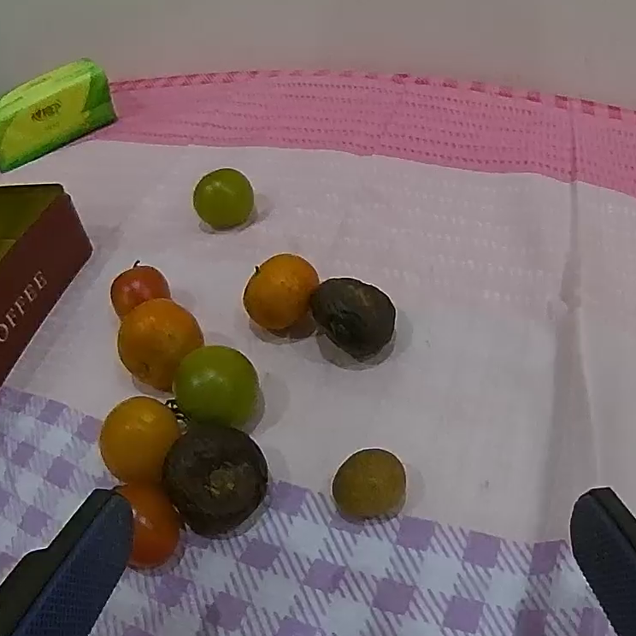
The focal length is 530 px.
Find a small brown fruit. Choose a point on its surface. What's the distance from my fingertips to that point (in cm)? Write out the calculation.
Where the fingertips would meet: at (358, 485), depth ≈ 12.9 cm
Small brown fruit: at (370, 485), depth ≈ 17.7 cm
Forward = object depth - fingertip depth = 17.7 - 12.9 = 4.8 cm
Right of the fingertips ≈ 0.5 cm
Down from the fingertips ≈ 1.4 cm
Straight-line distance = √(forward² + right² + down²) = √(4.8² + 0.5² + 1.4²) = 5.0 cm
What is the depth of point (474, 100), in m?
0.407
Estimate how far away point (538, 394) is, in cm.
21.7
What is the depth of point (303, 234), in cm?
30.0
